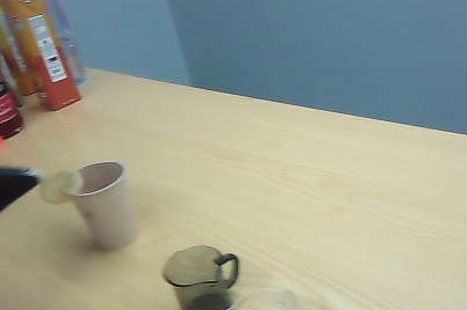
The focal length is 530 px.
Would a sleeve tailored to the lemon slice at column 56, row 184 be too loose on the off-white paper cup at column 102, row 200? no
Where would you grab the lemon slice at column 56, row 184, its right or left side, to pull it out toward the nearest side edge of the image? left
If each were laid down on its own shelf, which would need the shorter shelf, the off-white paper cup at column 102, row 200 or the lemon slice at column 56, row 184? the lemon slice
Ignoring the half of the frame that the lemon slice at column 56, row 184 is in, which half remains to look at, left or right? right
